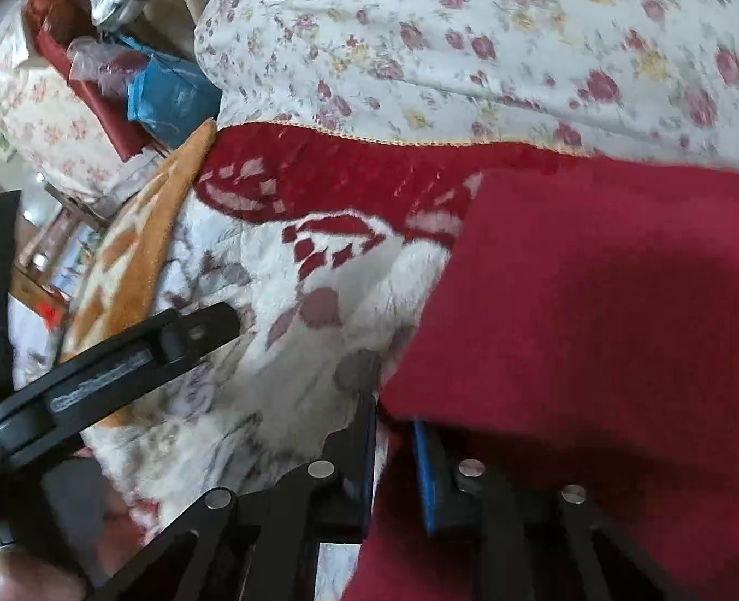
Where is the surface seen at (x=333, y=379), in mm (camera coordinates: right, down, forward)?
(-17, 38, 157)

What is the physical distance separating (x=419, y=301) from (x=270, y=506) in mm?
125

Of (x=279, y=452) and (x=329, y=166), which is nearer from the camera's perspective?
(x=279, y=452)

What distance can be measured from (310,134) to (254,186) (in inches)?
3.51

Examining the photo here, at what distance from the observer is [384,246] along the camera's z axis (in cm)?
23.2

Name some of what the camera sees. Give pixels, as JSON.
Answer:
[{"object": "dark red garment", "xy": [627, 333]}]

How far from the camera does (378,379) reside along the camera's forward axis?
0.15m

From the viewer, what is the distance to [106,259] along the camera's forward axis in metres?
0.33

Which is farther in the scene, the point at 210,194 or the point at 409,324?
the point at 210,194

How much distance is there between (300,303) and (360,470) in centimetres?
18.7

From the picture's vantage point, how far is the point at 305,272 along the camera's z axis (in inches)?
10.99

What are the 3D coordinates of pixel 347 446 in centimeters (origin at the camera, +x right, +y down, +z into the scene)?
(-0.6, 4.0, 8.7)

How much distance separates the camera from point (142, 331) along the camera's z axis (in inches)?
3.58

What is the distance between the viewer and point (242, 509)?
0.211 ft

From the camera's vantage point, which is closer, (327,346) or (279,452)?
(279,452)

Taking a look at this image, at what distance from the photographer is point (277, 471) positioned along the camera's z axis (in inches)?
5.50

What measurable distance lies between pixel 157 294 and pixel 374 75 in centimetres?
29.8

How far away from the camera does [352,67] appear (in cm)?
28.9
